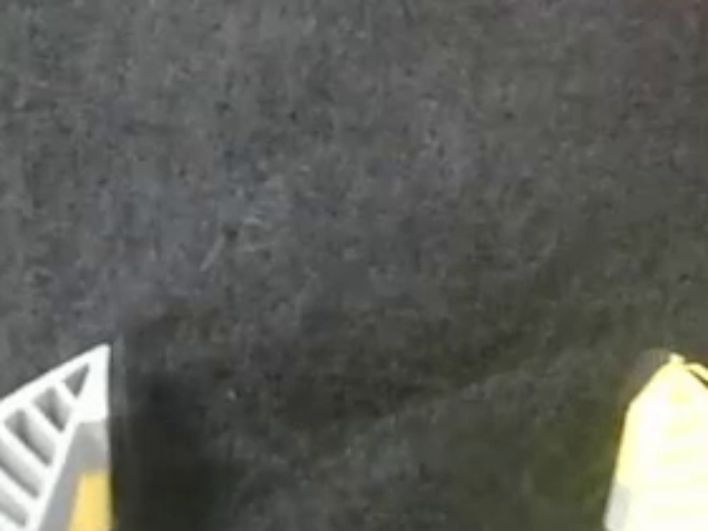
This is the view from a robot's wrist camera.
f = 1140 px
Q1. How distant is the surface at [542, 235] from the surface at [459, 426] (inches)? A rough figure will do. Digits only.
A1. 1

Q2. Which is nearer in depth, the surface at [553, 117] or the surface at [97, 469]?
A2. surface at [97, 469]

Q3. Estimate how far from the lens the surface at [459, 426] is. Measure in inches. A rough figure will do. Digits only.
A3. 5

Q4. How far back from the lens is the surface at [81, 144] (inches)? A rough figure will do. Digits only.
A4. 5

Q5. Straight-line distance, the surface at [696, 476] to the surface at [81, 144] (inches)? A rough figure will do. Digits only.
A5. 3

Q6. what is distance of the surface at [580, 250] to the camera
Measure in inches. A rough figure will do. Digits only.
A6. 5

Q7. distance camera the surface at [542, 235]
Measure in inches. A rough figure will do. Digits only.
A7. 5

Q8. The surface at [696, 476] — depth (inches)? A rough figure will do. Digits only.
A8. 4

